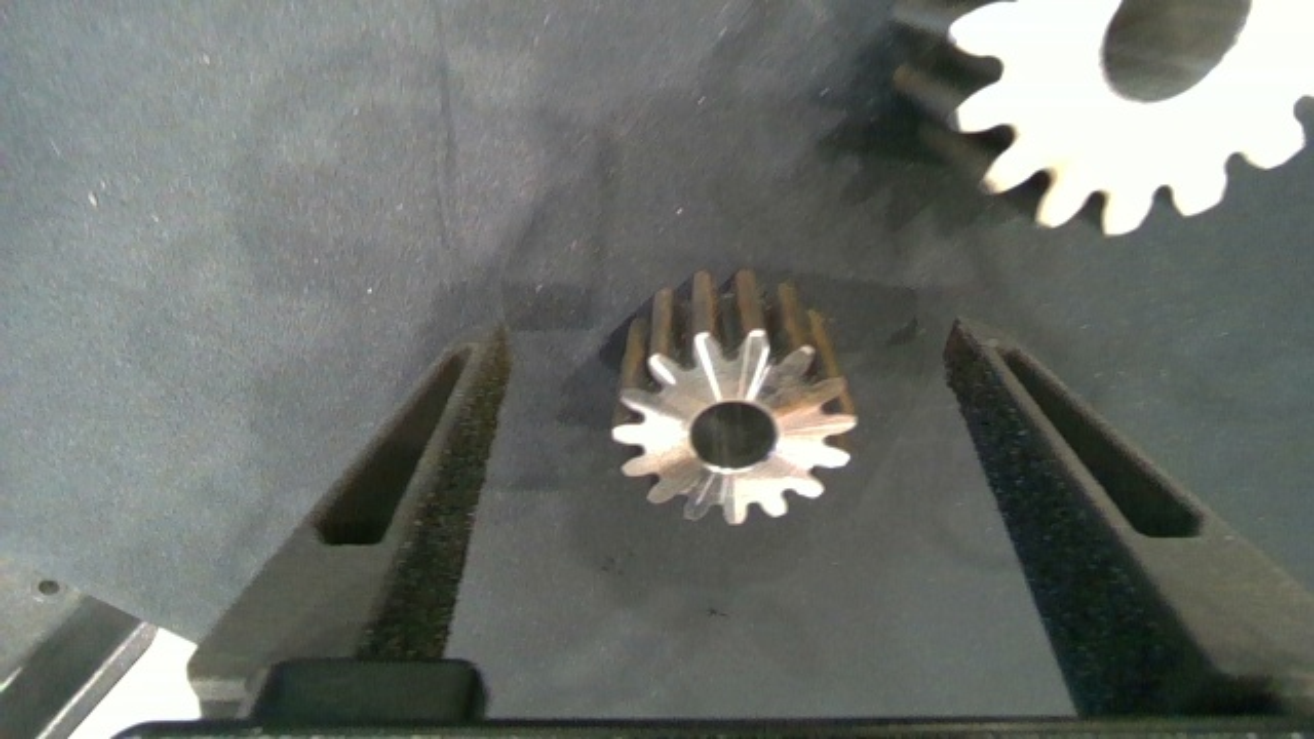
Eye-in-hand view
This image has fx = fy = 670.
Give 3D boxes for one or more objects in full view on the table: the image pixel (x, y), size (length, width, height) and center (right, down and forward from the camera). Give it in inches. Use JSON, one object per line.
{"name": "small metal gear", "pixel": [733, 399], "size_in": [1.5, 1.5, 1.1], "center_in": [0.5, 0.1, 4.9]}

